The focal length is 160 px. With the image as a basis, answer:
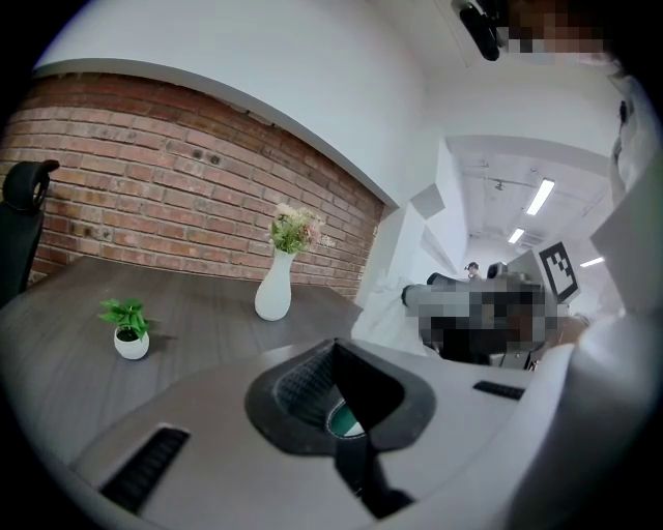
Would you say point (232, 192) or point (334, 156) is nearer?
point (232, 192)

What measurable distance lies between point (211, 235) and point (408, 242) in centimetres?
120.9

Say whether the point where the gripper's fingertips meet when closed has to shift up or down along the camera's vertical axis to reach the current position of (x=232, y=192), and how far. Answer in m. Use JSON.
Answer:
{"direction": "up", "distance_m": 0.337}

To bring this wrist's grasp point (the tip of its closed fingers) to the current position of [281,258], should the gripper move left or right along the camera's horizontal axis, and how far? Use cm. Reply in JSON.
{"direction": "left", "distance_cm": 14.3}

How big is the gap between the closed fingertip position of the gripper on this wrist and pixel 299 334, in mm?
336

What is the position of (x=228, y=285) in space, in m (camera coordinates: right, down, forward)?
(-0.391, 0.077, 0.530)

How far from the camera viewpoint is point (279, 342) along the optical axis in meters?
0.345

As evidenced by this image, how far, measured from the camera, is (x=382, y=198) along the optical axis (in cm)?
97.5

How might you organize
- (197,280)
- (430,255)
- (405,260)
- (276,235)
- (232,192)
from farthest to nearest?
(430,255) → (405,260) → (232,192) → (197,280) → (276,235)

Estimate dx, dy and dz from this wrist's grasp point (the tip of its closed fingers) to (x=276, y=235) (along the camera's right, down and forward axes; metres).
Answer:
(-0.146, -0.127, 0.265)

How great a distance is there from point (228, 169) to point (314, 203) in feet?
1.376

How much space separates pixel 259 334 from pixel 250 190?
538 mm

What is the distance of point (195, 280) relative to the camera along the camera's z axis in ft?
1.510

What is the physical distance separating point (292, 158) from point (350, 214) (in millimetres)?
463

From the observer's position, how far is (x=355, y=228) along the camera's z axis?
0.995 meters

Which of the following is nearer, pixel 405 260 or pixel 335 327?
pixel 335 327

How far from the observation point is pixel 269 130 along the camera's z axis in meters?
0.513

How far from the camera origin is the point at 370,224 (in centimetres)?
107.5

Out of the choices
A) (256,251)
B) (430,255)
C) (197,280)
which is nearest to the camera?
(197,280)

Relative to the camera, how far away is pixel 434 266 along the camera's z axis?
2.531 m

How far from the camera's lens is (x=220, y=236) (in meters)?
0.534

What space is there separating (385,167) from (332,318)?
89.3 cm

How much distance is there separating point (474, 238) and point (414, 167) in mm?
4735

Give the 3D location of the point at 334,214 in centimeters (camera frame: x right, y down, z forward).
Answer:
(1.5, -28.4, 85.9)

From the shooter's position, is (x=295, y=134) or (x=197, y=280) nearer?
(x=197, y=280)

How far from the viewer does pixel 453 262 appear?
2.758 metres

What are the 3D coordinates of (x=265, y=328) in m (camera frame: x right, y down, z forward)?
(-0.172, 0.167, 0.376)
